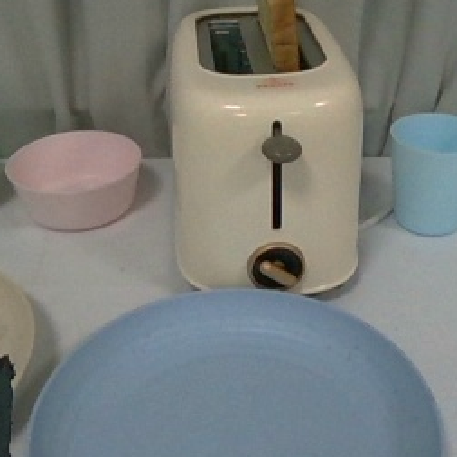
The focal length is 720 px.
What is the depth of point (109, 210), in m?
0.614
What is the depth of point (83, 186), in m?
0.674
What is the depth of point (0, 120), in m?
0.702
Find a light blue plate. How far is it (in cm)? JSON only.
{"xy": [237, 447], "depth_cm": 40.5}
